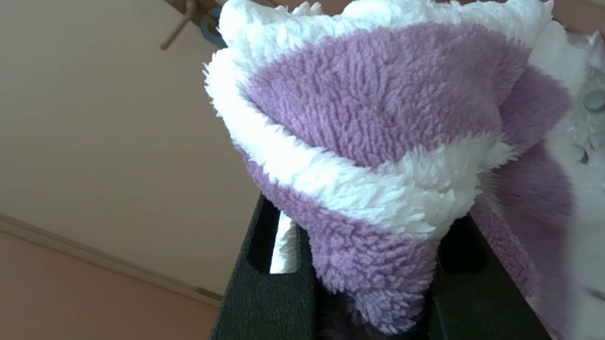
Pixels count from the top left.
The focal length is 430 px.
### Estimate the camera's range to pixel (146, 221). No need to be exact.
~1.5 metres

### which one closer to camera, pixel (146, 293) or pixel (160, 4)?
pixel (160, 4)

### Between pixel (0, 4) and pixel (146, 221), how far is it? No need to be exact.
~0.7 metres

